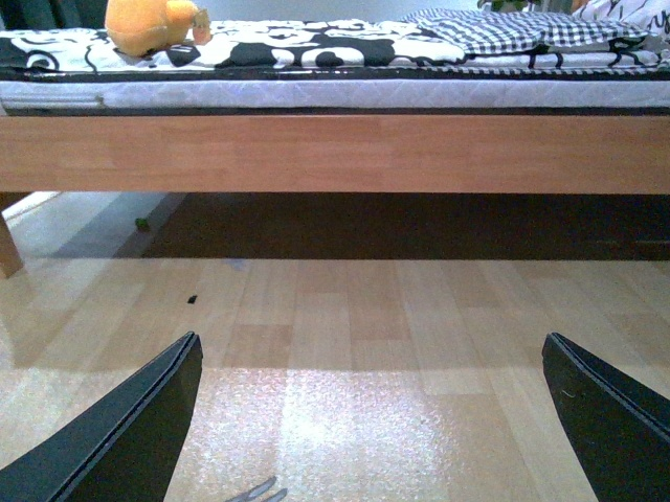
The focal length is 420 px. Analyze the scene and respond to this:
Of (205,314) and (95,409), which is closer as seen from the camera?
(95,409)

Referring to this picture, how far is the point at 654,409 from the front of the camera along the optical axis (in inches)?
2.89

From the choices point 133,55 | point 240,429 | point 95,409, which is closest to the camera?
point 95,409

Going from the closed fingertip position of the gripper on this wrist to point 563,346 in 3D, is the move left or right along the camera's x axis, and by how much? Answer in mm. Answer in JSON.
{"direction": "right", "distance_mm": 44}

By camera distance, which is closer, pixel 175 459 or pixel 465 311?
pixel 175 459

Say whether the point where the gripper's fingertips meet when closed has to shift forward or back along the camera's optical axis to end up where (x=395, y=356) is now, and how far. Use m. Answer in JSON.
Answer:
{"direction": "forward", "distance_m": 0.754}

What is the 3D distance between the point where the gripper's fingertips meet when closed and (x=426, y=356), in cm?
79.5

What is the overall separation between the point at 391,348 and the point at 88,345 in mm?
640

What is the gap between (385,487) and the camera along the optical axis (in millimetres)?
609

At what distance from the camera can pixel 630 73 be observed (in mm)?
874

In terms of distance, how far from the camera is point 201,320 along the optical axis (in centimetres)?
94.8

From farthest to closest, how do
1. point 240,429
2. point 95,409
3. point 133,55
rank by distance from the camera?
point 133,55 > point 240,429 > point 95,409

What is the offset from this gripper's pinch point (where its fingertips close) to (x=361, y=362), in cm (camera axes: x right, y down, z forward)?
(4.6, 19.3, 74.0)

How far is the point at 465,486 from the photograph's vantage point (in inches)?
23.83

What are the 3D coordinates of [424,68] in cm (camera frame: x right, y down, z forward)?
(19.0, -39.8, 87.9)

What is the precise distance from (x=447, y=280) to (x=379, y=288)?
180 mm

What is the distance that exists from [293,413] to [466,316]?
45.8cm

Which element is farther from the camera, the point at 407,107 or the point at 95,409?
the point at 407,107

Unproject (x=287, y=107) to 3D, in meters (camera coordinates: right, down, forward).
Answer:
(-0.101, -0.317, 0.888)

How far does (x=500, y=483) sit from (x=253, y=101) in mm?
823

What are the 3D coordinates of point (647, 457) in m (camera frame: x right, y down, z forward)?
(0.054, 0.035, 0.072)

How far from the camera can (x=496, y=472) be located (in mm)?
623

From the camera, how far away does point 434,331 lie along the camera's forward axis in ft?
3.008

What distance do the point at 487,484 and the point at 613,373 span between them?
2.078 ft

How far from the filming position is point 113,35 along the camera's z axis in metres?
0.892

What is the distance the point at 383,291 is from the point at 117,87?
29.43 inches

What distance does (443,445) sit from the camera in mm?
670
